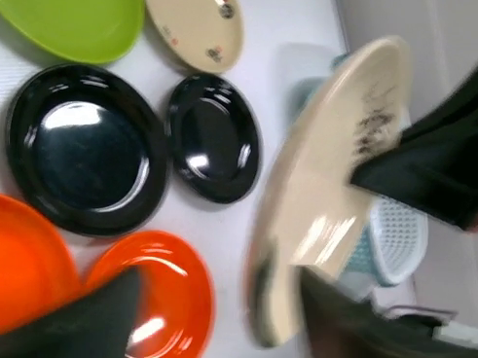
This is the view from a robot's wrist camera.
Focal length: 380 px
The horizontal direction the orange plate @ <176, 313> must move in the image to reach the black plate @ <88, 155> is left.
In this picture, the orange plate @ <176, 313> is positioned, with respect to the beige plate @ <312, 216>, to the left.
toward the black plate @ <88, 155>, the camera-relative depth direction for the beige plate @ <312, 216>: farther
